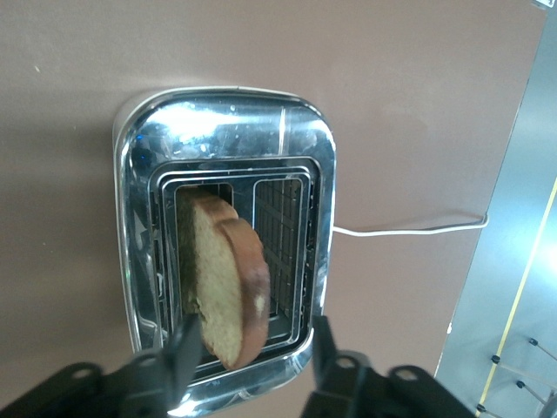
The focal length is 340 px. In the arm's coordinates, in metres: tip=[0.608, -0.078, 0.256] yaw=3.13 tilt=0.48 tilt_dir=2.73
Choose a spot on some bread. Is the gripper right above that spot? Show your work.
Bread: at (223, 266)
Spot straight below the gripper: (233, 295)
Gap right in the picture ≈ -0.002 m
Gap up in the picture ≈ 0.015 m
Picture right, in the arm's axes = (cos(yaw), sin(yaw)) = (cos(3.13), sin(3.13)) = (-1.000, 0.012)
Picture up, in the arm's axes = (-sin(yaw), cos(yaw)) = (-0.012, -1.000)
Move = gap right × picture right + gap up × picture up = -0.002 × (-1.000, 0.012) + 0.015 × (-0.012, -1.000) = (0.002, -0.015) m
Goal = tip + move = (0.608, -0.078) + (0.002, -0.015) = (0.610, -0.093) m
Distance to move = √(0.002² + (-0.015)²) = 0.015 m
Lined up (within 0.02 m)? 0.015 < 0.02, so yes
